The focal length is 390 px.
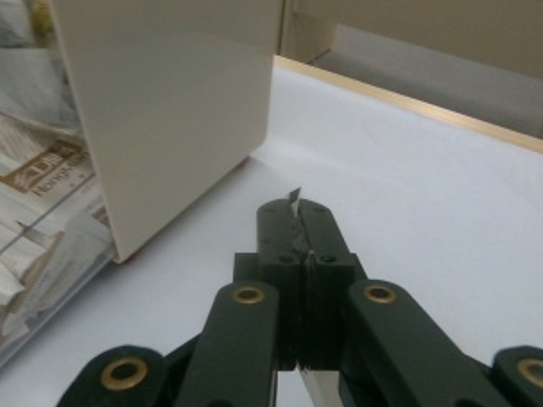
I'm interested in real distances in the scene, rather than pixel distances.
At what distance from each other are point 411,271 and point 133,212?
0.578ft

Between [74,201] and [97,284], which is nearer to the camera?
[74,201]

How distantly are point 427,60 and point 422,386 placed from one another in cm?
190.5

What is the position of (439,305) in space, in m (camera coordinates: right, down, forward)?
(0.101, 0.062, 0.239)

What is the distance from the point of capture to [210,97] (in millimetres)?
224

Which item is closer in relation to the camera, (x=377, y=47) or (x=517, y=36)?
(x=517, y=36)

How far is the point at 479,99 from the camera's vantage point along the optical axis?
1.687 metres

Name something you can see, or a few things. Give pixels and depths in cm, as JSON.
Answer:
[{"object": "cream cover", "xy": [162, 97], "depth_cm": 18.8}, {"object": "tray", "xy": [9, 250], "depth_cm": 17.8}]

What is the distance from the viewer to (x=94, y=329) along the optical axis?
0.673 ft

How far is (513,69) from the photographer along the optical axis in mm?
1324

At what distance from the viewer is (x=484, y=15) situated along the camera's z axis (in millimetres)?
1262

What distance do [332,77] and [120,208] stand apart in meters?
0.328

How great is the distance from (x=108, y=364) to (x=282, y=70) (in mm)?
432

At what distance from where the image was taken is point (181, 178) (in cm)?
23.4

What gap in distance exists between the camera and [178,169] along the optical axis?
0.226 metres

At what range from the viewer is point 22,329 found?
0.592ft

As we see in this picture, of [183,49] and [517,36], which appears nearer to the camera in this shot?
[183,49]

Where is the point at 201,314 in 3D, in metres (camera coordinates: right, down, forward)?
(-0.040, 0.063, 0.218)
